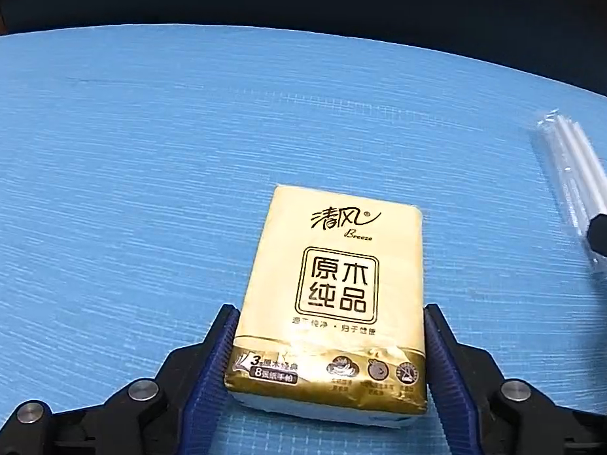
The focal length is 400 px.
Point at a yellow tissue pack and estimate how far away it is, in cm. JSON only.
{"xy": [329, 341], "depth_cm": 10.0}
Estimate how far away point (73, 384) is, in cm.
10.5
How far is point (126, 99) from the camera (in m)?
0.194
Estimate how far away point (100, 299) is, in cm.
12.6
